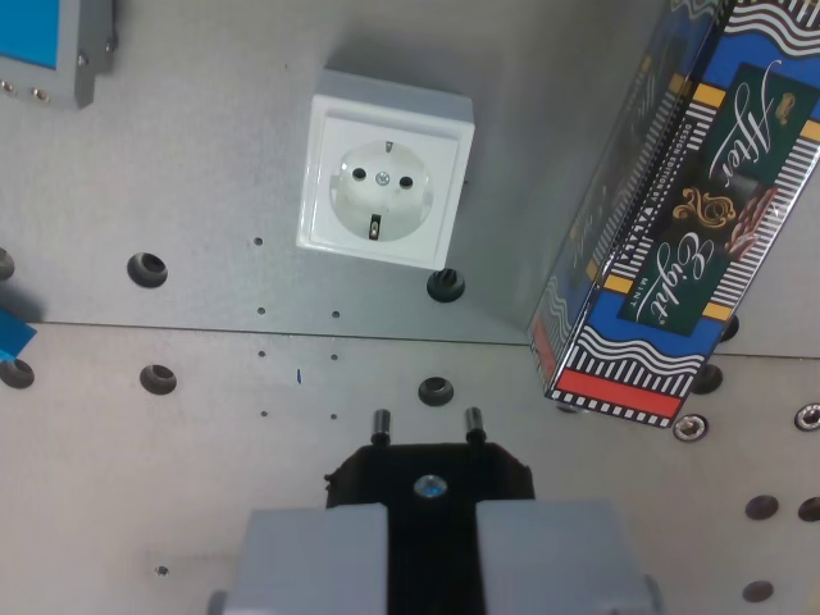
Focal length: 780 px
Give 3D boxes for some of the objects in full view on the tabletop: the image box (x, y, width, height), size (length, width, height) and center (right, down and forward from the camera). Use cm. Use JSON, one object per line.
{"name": "white power socket", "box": [297, 70, 177, 200], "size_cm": [6.0, 5.8, 5.0], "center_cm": [-1.0, -5.7, 31.7]}

